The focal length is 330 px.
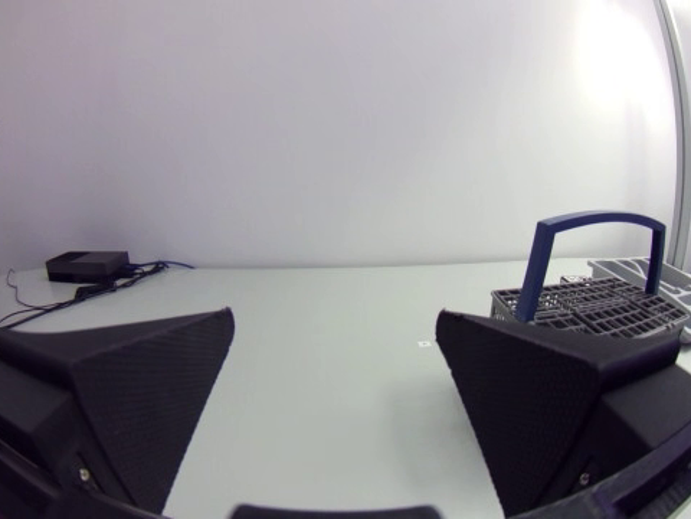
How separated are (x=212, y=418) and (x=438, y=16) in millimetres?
939

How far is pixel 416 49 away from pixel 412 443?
0.801 m

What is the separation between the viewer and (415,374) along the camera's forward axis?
385 millimetres

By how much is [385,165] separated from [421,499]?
0.691 meters

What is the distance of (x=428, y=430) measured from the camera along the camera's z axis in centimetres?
29.0

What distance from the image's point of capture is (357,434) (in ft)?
0.950

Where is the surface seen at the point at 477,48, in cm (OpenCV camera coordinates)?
(35.2, -54.2, 67.2)

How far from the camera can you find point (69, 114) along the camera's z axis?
2.068ft

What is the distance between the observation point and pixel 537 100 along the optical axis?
2.368 ft

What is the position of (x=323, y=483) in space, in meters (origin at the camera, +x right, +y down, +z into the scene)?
(-0.017, 0.191, 0.229)

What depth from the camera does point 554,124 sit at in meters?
0.745

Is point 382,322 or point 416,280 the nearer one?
point 382,322

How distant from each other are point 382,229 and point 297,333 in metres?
0.401

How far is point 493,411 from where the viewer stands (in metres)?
0.072

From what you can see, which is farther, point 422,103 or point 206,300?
point 422,103

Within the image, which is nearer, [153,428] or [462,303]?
[153,428]

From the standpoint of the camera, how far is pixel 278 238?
2.597 feet

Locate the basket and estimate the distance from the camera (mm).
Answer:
(593, 300), 274 mm
